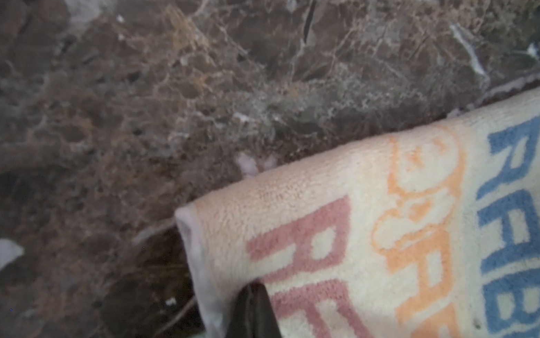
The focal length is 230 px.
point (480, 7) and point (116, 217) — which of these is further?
point (480, 7)

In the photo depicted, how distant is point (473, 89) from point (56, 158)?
191mm

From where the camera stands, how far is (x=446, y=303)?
0.435ft

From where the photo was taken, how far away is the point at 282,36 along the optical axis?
0.303 ft

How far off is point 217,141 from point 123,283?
6.0 centimetres

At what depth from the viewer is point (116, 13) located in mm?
71

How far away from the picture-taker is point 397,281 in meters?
0.118

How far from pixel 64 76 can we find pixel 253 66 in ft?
0.208

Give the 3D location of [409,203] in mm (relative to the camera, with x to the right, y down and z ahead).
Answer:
(63, 15, 113)

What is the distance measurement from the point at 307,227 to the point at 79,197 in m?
0.082

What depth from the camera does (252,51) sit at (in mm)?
89

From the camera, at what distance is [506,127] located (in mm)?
128

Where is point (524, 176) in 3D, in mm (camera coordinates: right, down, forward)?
(138, 3, 140)

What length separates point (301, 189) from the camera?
9.0cm

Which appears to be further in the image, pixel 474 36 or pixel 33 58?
pixel 474 36

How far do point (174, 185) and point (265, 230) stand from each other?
37 mm

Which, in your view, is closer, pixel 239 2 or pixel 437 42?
pixel 239 2

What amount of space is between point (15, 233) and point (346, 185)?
0.116 m

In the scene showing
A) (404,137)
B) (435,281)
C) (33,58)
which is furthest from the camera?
(435,281)

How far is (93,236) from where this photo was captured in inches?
3.01

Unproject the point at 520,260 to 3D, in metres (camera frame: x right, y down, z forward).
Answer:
(0.142, 0.048, 0.146)

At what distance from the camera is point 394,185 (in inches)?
4.18

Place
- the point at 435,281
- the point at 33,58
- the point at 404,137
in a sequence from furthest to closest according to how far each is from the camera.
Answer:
the point at 435,281
the point at 404,137
the point at 33,58
